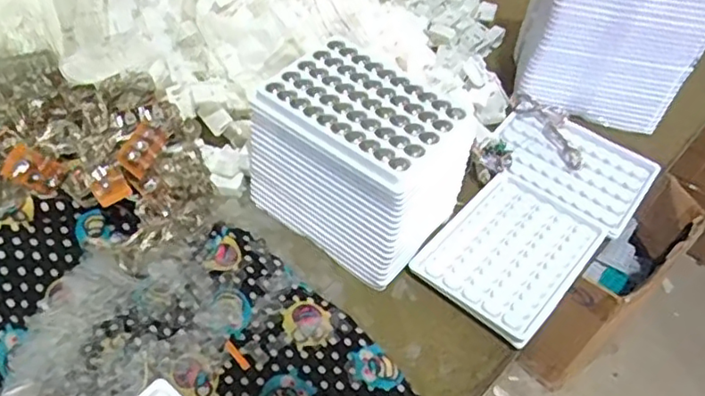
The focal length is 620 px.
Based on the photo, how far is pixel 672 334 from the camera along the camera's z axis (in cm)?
125.2

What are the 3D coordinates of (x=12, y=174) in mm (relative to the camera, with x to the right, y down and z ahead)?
(-217, -15, 398)

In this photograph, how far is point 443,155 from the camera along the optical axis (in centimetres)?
40.5

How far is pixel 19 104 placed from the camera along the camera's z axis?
16.47 inches

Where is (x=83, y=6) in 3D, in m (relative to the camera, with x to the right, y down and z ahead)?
(-0.219, -0.156, 0.508)

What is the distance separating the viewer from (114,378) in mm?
375

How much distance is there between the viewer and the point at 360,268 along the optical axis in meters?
0.439

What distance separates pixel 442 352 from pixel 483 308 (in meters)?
0.042

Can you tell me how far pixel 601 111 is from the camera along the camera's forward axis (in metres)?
0.564

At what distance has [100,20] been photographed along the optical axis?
0.508 meters

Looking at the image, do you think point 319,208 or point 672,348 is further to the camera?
point 672,348

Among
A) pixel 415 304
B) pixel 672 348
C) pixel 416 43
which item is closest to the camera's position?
pixel 415 304

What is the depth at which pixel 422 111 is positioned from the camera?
41.4 centimetres

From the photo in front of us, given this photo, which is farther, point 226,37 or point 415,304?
point 226,37

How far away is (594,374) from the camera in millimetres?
1167

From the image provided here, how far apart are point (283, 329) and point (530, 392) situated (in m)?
0.874

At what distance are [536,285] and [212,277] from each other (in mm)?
226

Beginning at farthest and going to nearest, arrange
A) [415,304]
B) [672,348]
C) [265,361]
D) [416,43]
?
[672,348] → [416,43] → [415,304] → [265,361]

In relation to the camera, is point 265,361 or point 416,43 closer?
point 265,361

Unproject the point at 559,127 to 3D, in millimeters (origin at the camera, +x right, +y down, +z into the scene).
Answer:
(181, -61, 546)

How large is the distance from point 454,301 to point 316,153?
13.9 centimetres

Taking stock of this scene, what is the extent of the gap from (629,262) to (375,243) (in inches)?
37.71

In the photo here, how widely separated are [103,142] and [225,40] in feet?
0.469
